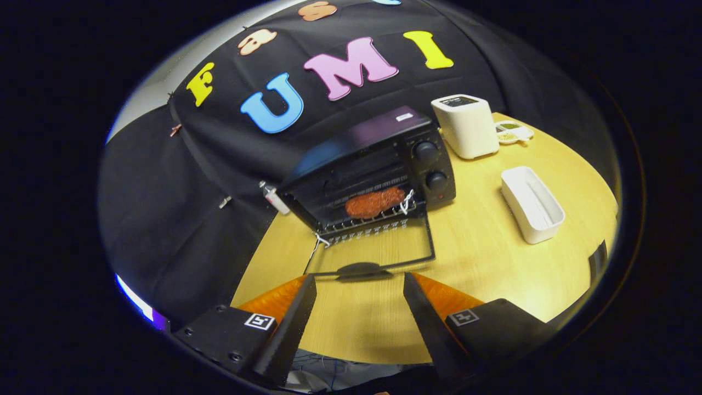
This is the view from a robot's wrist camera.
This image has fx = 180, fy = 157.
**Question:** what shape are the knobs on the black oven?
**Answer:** they're round.

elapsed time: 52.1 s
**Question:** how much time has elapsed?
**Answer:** 52.1 s

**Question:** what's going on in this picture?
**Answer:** a two-fingered gripper faces an open black toaster oven with reddish-brown food inside, on a light wood table with white items to the right and colourful letters on a black cloth behind.

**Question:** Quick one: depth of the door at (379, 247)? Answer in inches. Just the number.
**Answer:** 13.4

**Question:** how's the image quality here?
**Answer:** it's fairly clear and brightly lit on the table, with strong fisheye distortion and dark corners.

